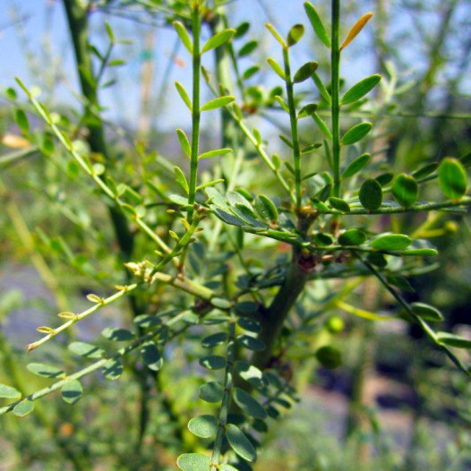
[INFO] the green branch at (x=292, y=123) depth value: 136 mm
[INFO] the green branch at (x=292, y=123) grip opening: 1 mm
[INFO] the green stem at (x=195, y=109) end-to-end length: 39 mm
